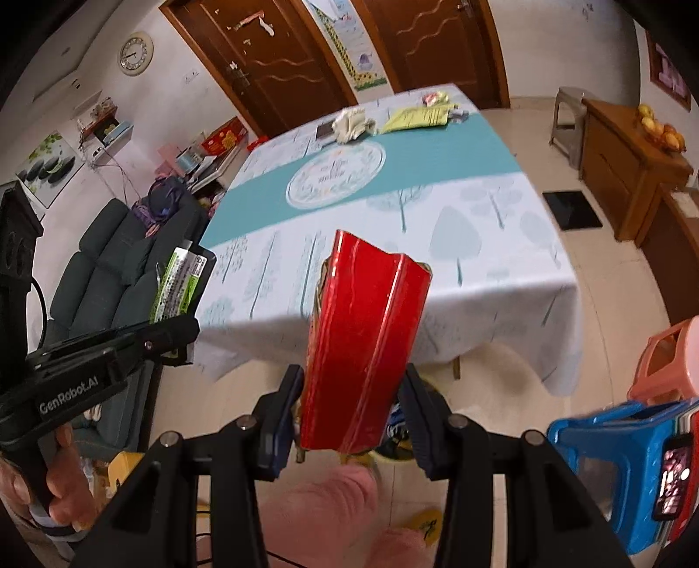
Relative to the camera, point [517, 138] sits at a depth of 1236 millimetres.
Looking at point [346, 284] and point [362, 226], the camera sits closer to point [346, 284].
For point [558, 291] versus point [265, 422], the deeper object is point [558, 291].
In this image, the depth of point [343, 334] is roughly 88 millimetres.
